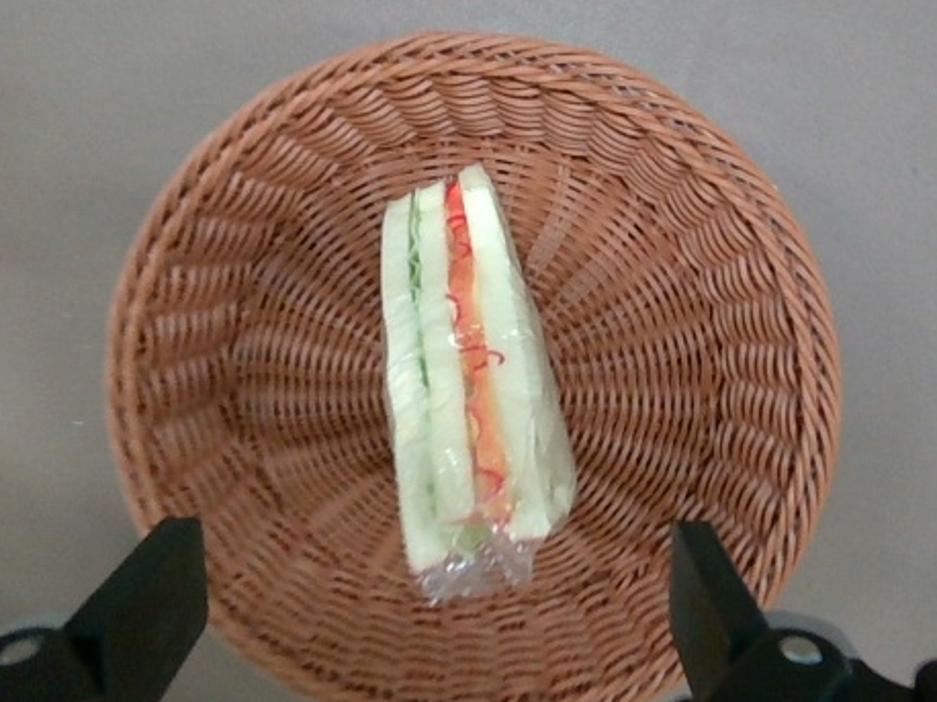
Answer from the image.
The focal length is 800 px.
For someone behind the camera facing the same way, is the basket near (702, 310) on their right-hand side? Yes
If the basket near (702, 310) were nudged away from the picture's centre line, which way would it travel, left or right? Right
